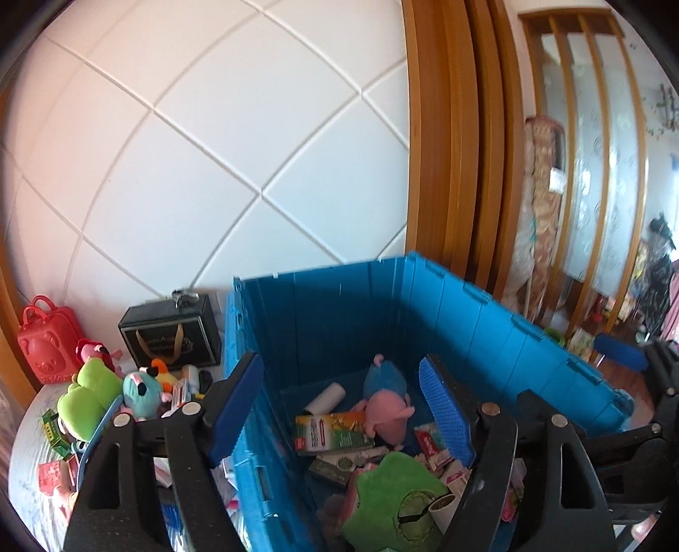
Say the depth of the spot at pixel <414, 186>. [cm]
67.4
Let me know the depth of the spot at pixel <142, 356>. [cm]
55.4
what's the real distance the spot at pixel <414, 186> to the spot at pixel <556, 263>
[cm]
94.7
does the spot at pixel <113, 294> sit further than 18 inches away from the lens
Yes.
